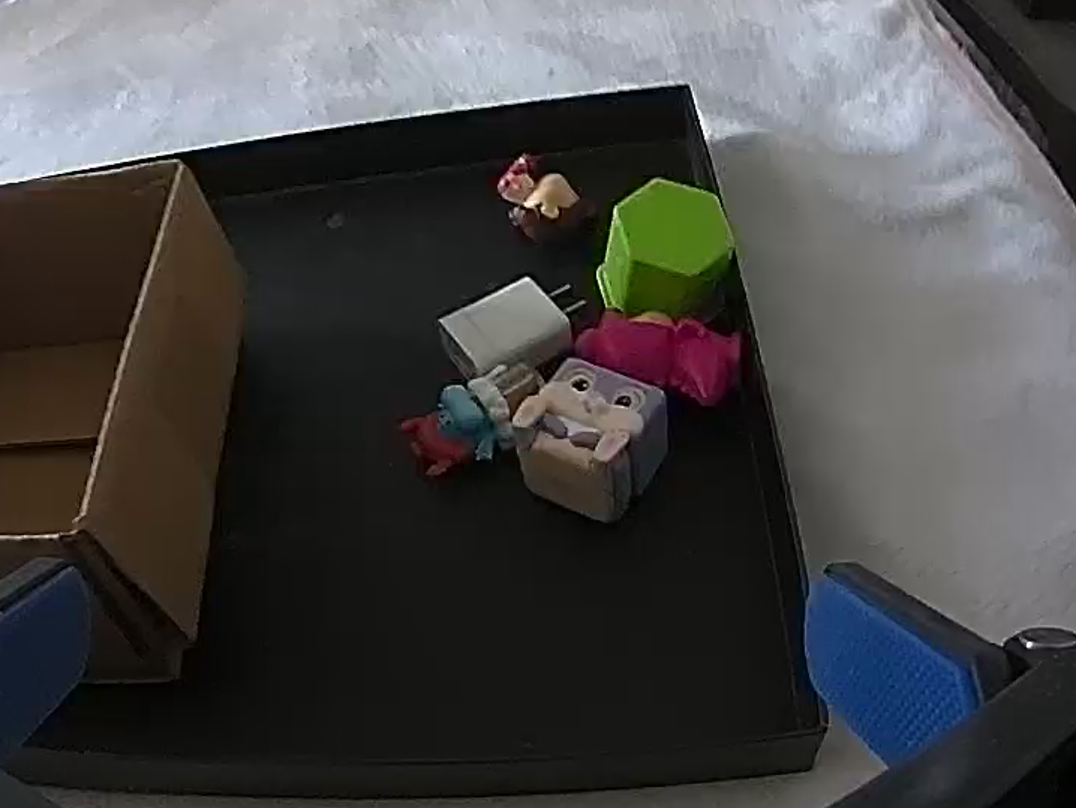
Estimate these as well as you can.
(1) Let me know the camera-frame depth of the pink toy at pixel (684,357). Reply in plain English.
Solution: 16.2 inches, roughly.
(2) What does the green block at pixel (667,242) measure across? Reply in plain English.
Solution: That'd be about 1.9 inches.
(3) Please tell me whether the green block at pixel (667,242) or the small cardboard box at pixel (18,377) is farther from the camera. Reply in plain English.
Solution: The small cardboard box, I'd say.
